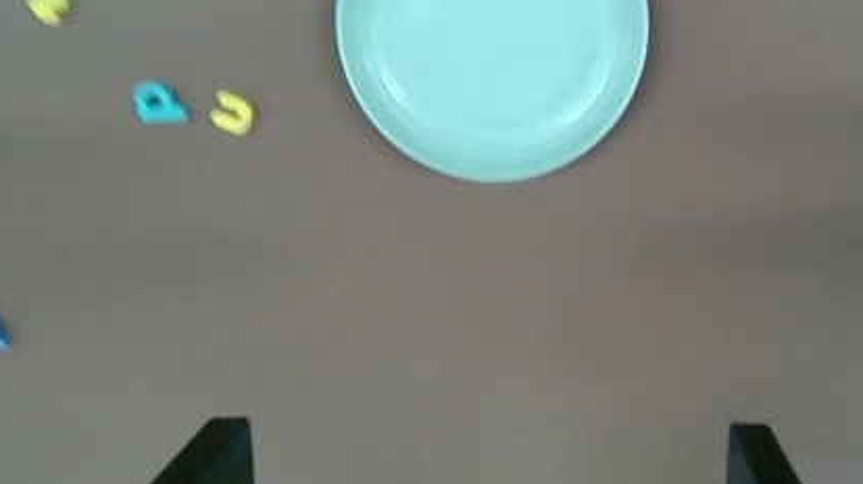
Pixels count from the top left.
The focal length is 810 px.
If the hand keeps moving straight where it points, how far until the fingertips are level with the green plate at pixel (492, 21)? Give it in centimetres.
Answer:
38.1
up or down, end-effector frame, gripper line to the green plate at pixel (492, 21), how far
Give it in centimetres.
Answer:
up: 9.9
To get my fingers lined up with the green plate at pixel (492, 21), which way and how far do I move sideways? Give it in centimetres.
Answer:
left: 2.4
